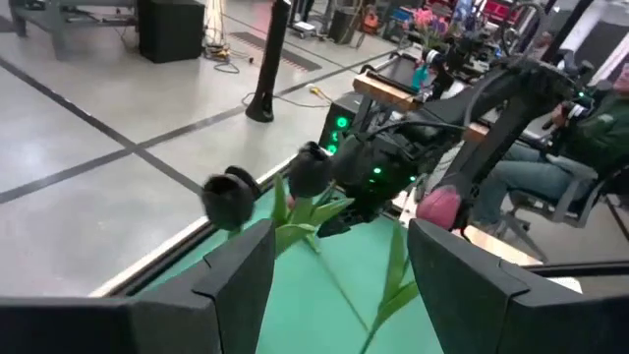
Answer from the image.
farther of pixel (x=35, y=254) and the seated person @ (x=580, y=147) = the seated person @ (x=580, y=147)
depth of pixel (x=496, y=191) = 2.00 metres
closest between pixel (x=503, y=75) and pixel (x=156, y=97) = pixel (x=503, y=75)
pixel (x=566, y=248) range from camera = 2.47 metres
camera range to pixel (x=267, y=106) = 2.83 metres
